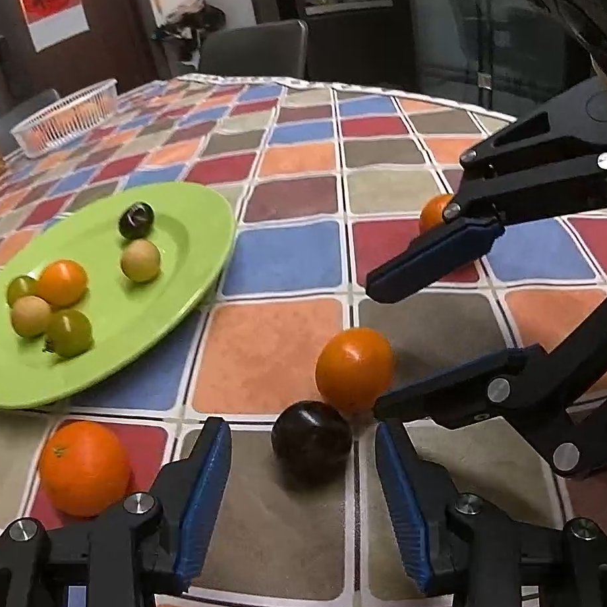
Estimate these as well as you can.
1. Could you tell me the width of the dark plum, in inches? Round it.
1 inch.
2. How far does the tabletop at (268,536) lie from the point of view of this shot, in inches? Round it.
5 inches.
